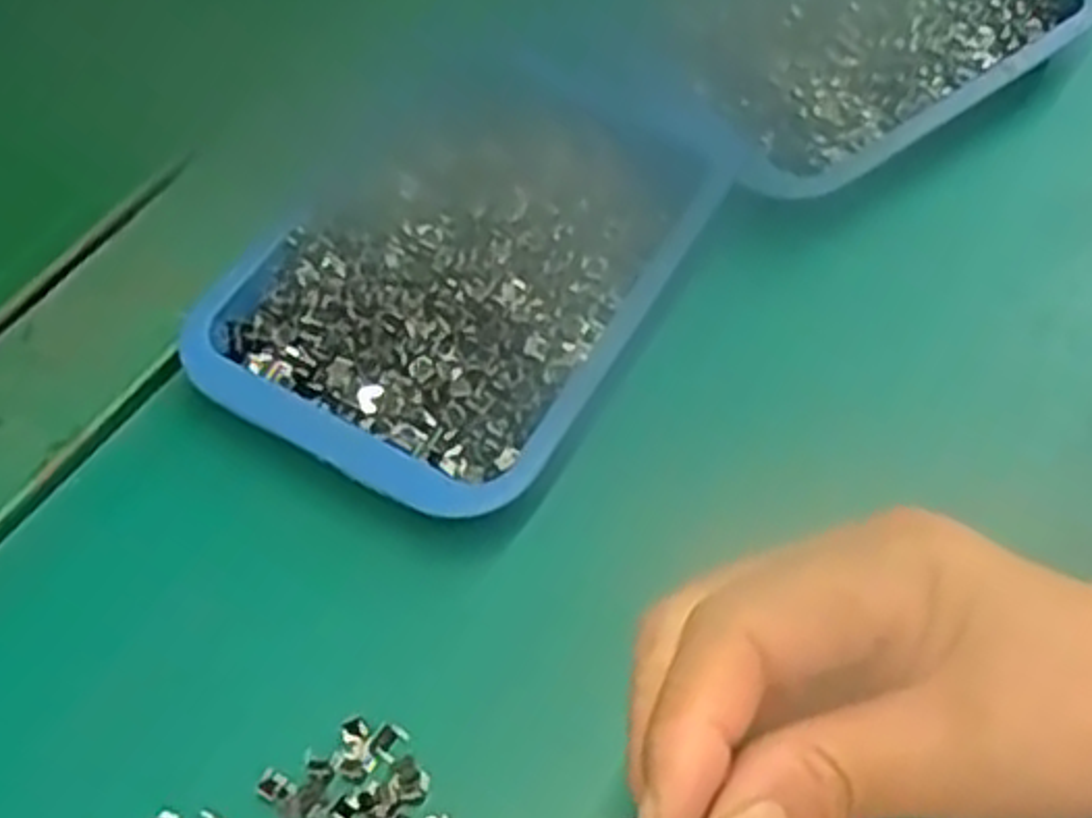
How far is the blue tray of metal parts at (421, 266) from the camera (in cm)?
37.0
